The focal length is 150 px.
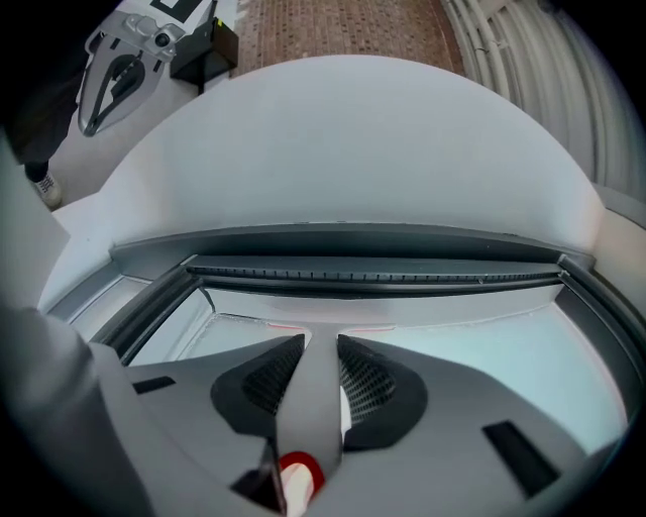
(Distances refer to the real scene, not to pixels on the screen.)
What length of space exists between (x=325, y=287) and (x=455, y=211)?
23.5cm

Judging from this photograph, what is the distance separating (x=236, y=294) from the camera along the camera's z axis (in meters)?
0.194

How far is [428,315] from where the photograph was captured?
6.68 inches

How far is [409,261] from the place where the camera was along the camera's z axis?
0.171 meters

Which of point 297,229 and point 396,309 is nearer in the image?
point 396,309

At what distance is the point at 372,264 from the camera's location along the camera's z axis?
0.172m

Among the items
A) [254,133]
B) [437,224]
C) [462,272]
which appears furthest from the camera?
[437,224]

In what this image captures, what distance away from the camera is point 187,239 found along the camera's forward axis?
231mm

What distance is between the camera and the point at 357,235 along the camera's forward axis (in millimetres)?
192

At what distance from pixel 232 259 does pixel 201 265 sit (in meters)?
0.053

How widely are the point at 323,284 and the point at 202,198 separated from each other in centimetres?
27.5

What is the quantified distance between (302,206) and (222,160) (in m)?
0.160

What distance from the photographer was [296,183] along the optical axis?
8.18 inches

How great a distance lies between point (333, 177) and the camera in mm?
198

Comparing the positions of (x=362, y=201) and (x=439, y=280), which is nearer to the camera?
(x=439, y=280)

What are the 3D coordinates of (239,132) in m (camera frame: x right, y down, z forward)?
(-0.126, -0.193, 0.176)

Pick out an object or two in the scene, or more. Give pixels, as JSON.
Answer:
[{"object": "grey handle", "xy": [319, 389]}]

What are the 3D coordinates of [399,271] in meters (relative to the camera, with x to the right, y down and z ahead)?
(0.086, 0.014, 0.159)
